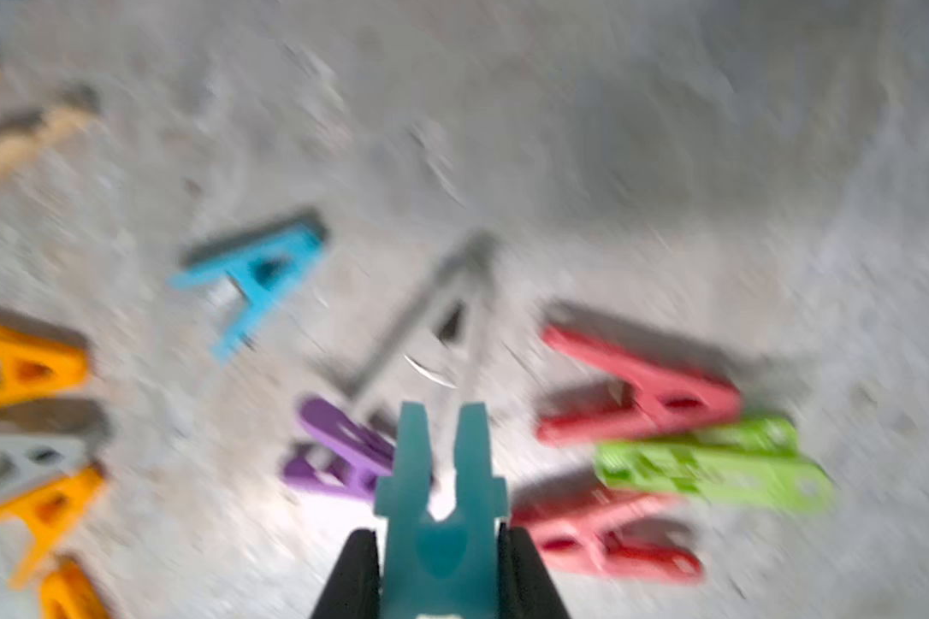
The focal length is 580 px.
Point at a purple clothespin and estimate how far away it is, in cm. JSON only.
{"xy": [363, 452], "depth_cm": 17.3}
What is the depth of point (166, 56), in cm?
18.2
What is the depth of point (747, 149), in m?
0.163
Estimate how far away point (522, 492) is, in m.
0.181
